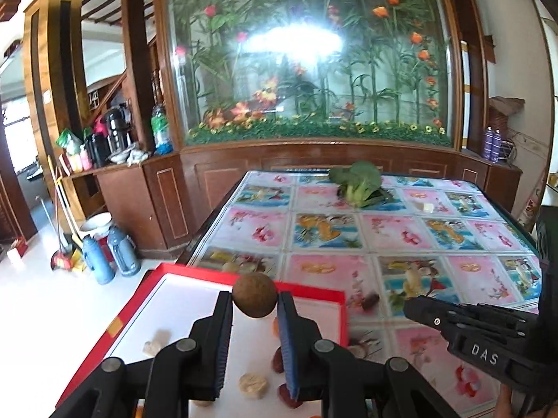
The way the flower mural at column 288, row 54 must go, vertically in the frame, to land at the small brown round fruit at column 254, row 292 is down.
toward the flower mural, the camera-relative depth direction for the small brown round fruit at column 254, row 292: farther
